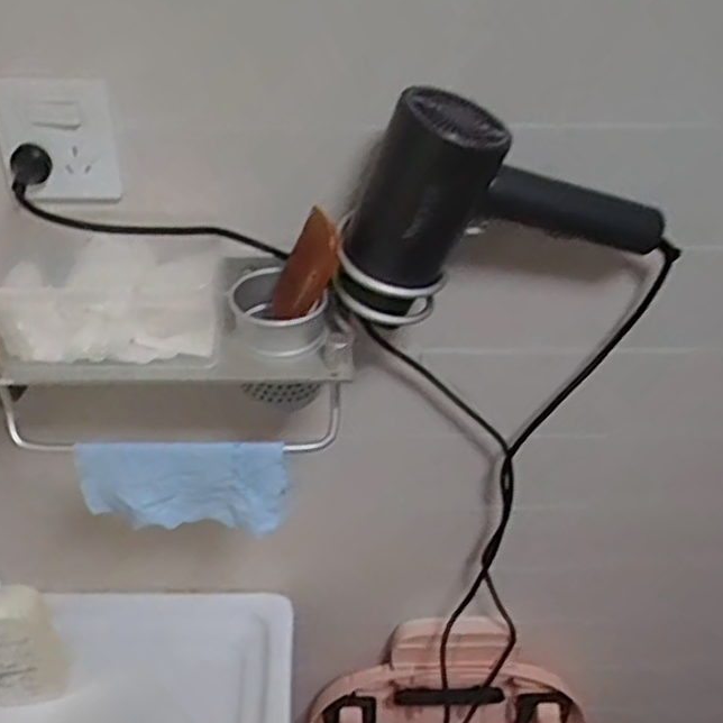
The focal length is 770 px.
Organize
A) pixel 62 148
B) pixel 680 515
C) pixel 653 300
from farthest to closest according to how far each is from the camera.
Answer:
pixel 680 515, pixel 653 300, pixel 62 148

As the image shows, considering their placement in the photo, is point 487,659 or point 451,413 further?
point 487,659

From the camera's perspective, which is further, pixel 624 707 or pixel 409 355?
pixel 624 707

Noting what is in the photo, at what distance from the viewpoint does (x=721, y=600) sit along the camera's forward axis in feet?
3.030

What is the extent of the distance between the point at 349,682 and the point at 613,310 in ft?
1.903

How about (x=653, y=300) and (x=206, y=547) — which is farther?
(x=206, y=547)

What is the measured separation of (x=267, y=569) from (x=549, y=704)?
390 mm

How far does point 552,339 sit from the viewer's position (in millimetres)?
677

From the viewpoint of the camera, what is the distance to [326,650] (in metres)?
0.943

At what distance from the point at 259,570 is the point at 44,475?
0.278 m

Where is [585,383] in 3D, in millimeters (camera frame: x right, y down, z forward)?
(207, 21, 731)

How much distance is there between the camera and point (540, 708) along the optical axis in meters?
0.966

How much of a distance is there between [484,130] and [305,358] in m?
0.205

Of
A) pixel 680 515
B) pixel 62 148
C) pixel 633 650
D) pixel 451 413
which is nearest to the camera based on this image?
pixel 62 148

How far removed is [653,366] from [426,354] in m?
0.206

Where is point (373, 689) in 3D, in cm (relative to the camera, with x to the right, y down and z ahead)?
(1.5, 41.3, 96.0)

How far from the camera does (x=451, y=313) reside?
67.3cm

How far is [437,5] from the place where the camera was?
0.505 metres

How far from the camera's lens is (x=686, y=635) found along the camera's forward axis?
0.962 meters

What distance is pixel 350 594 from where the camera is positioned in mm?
913

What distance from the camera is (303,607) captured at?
0.933 m

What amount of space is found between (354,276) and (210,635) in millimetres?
479

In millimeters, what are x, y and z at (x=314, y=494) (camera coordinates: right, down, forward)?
(-53, 149, 860)
